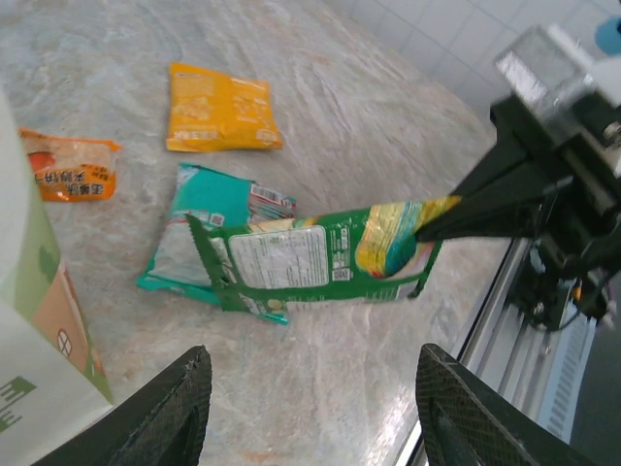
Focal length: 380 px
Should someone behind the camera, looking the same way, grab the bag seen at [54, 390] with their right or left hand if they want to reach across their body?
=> right
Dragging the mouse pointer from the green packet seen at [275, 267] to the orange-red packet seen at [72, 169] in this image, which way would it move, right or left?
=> left
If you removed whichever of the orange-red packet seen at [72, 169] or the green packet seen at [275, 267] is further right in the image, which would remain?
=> the orange-red packet
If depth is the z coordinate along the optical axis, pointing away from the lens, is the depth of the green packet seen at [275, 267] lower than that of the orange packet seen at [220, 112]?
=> yes
